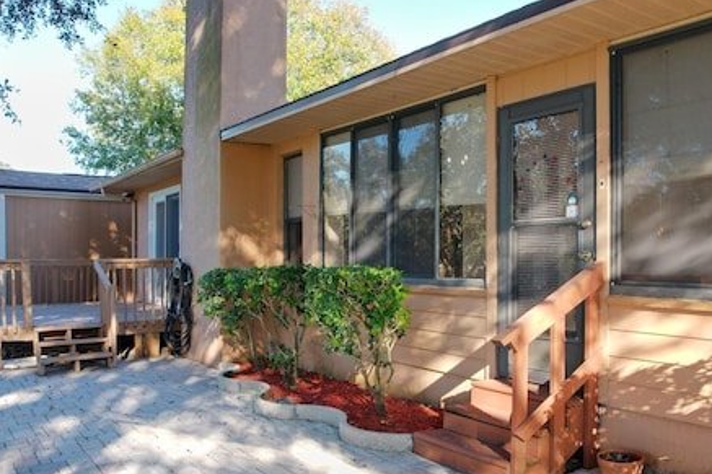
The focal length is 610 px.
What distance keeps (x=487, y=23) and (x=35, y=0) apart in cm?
509

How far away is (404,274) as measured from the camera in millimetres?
5981

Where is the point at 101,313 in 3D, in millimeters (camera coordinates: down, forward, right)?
(1117, 9118, -3626)

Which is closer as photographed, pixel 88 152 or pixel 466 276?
pixel 466 276

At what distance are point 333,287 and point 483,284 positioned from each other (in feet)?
4.25

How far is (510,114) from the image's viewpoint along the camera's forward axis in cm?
484

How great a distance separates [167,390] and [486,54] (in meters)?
5.06

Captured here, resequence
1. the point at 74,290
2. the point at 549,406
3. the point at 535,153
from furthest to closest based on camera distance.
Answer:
the point at 74,290 > the point at 535,153 > the point at 549,406

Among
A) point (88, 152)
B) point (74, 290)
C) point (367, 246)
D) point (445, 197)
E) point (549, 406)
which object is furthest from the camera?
point (88, 152)

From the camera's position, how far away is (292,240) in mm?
8136

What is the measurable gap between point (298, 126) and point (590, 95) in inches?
150

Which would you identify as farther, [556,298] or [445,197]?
[445,197]

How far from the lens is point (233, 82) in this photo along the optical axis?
8.49 metres

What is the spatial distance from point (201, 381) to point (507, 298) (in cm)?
427

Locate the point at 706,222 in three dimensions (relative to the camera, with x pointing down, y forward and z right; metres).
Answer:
(-0.09, 3.47, 2.08)

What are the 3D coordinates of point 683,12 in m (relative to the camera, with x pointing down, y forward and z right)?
(-1.35, 3.58, 1.96)

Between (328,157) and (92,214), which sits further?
(92,214)

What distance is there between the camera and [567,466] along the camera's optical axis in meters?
3.93

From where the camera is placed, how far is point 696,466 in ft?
11.2

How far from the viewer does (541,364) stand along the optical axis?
179 inches

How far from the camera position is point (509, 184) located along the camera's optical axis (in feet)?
15.7

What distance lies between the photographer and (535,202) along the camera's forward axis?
4607 mm

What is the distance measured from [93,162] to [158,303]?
1654 centimetres
